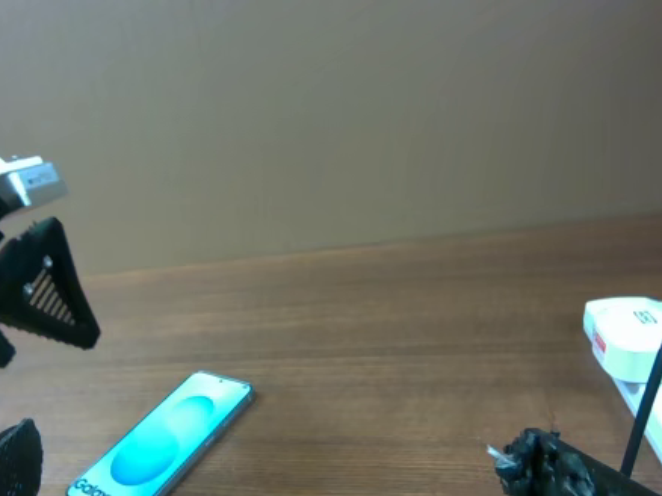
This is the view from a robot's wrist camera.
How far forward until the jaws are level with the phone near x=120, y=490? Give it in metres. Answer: 0.163
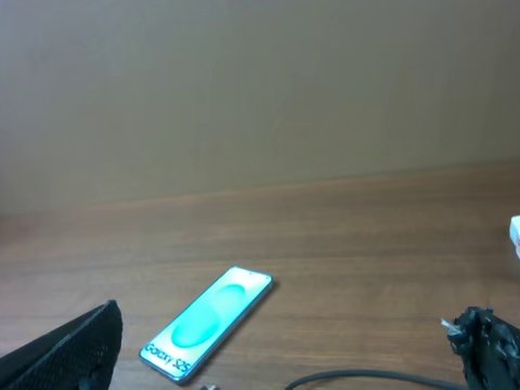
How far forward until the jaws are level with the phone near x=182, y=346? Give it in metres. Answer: 0.171
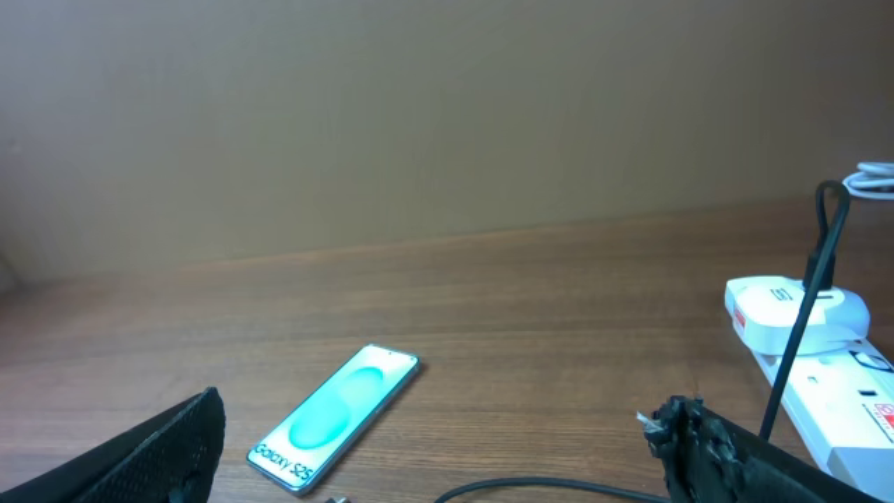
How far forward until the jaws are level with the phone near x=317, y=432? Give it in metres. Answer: 0.182
